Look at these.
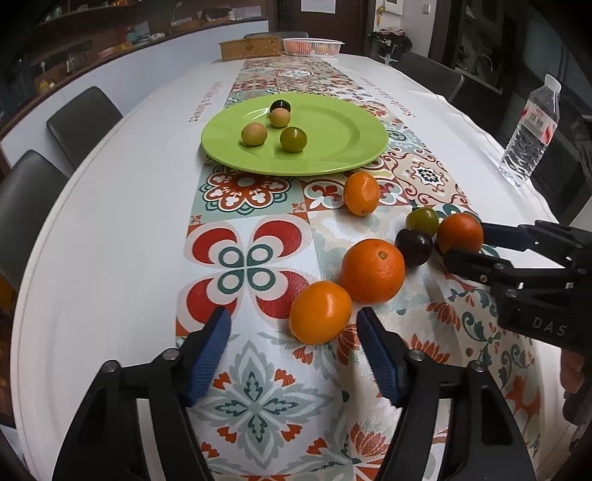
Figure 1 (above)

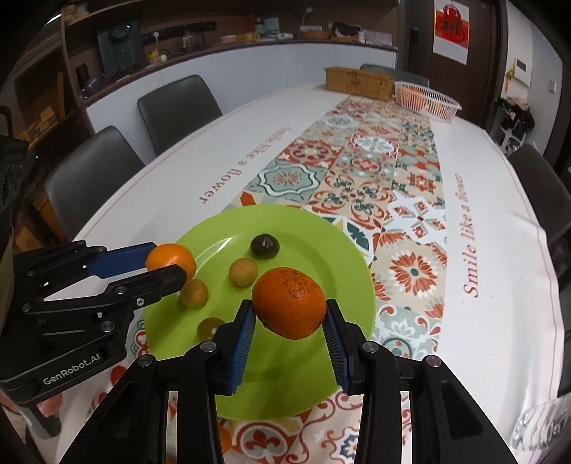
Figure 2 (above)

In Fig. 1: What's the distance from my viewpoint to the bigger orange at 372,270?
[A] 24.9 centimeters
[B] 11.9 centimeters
[B]
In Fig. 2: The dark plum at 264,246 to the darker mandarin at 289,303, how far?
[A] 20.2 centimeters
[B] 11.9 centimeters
[B]
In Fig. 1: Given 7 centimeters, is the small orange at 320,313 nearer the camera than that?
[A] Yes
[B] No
[B]
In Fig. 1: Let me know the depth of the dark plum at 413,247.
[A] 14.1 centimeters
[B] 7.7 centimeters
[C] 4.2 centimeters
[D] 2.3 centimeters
[A]
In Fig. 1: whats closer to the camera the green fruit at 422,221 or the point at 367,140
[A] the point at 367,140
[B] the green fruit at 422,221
[B]
